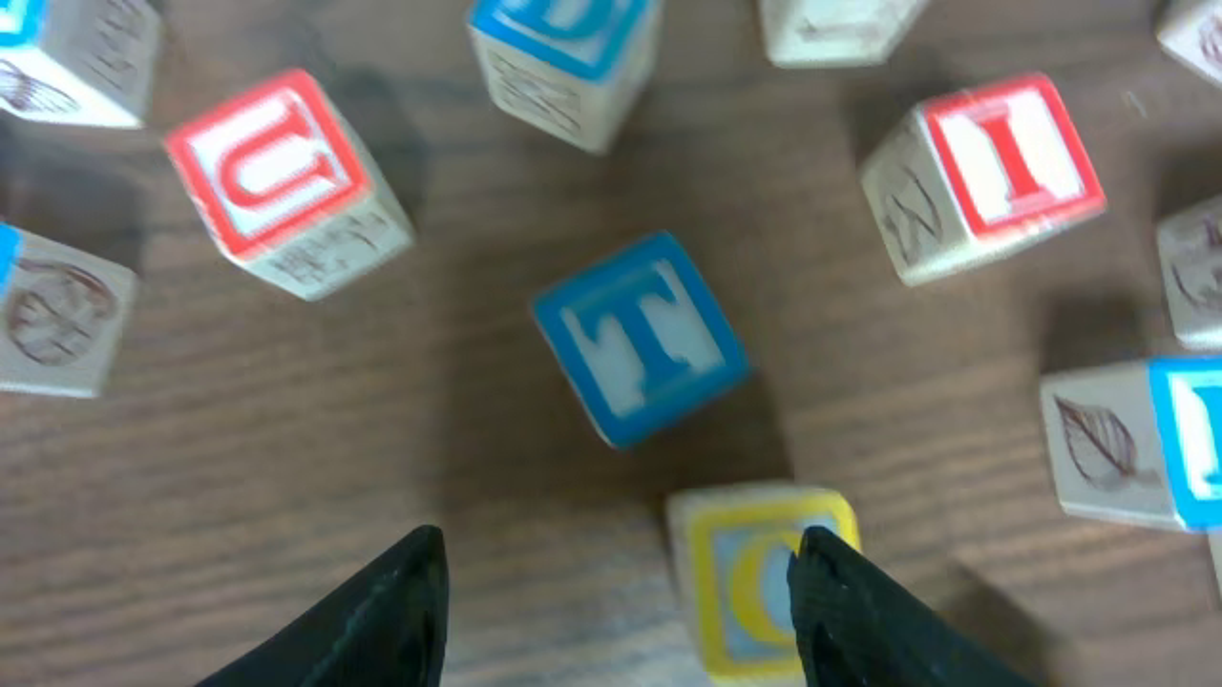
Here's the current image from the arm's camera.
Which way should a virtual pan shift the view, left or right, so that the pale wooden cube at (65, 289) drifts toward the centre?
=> Left
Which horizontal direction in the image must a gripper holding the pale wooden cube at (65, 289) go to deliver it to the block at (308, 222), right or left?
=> Right
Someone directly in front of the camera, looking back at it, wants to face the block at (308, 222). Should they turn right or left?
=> Right
